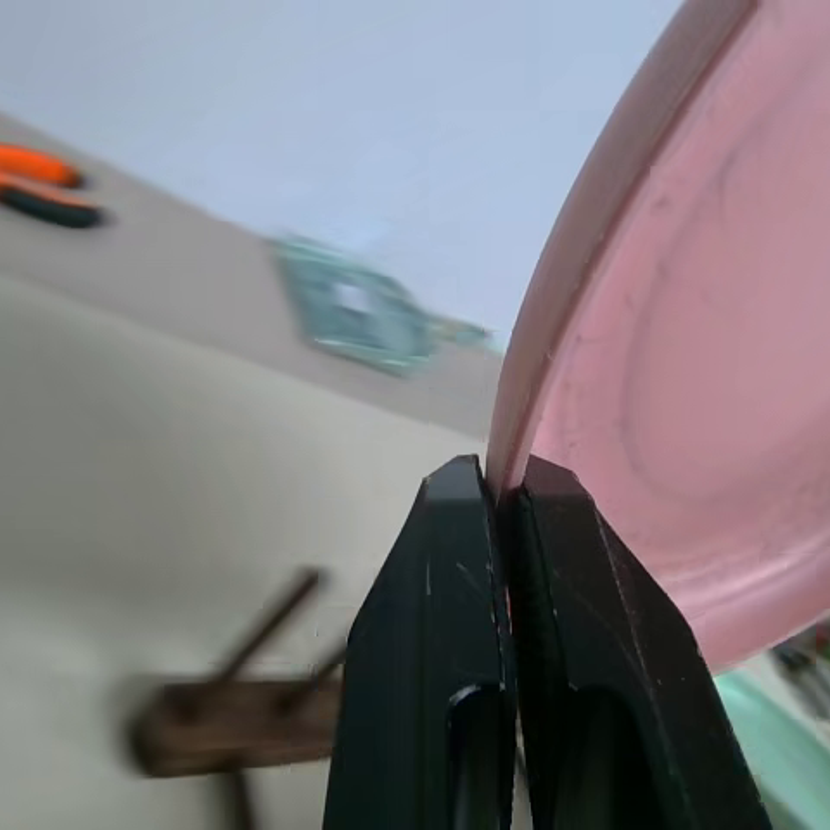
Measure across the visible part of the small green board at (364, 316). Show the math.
Actual span ≈ 14.5 cm
Opposite edges: (279, 274), (433, 351)
Span in the image = sqrt((433 - 279)^2 + (351 - 274)^2) = 172 px
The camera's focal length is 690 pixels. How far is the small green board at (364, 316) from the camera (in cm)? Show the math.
Depth = focal length * actual span / span in the image = 690 * 14.5 / 172 = 58.2 cm
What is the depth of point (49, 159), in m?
0.426
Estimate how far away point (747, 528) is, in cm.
17.9
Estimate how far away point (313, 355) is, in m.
0.513
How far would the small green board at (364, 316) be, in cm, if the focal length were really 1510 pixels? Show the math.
Depth = focal length * actual span / span in the image = 1510 * 14.5 / 172 = 127.3 cm
